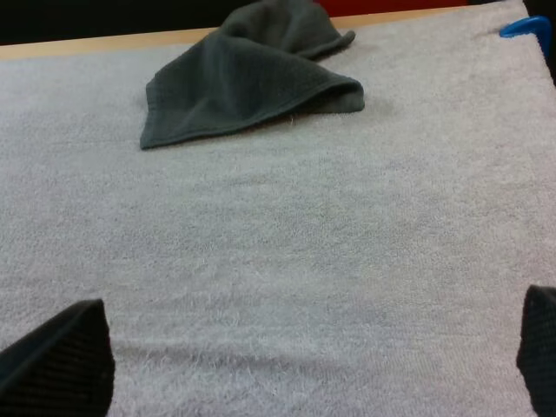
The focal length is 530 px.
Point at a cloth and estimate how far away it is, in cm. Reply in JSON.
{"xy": [249, 74], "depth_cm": 54.5}
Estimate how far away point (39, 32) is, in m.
0.782
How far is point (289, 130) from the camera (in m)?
0.532
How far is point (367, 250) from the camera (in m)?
0.410
